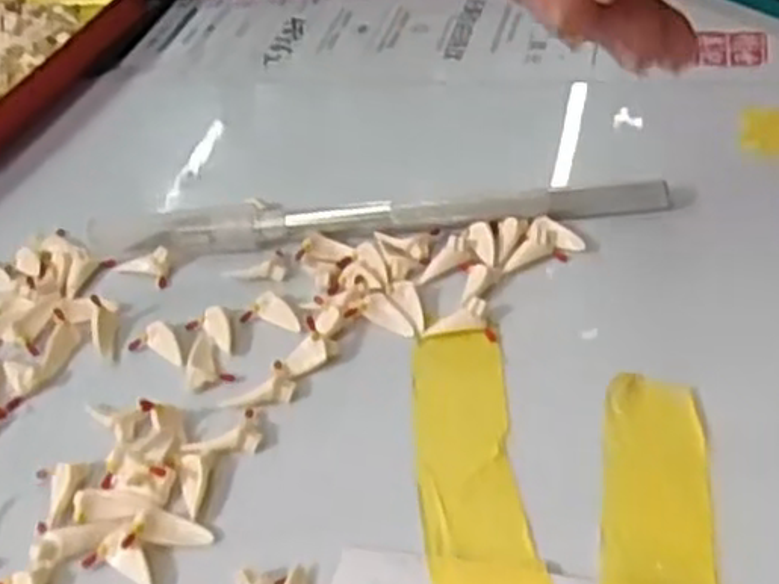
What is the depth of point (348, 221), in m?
0.257
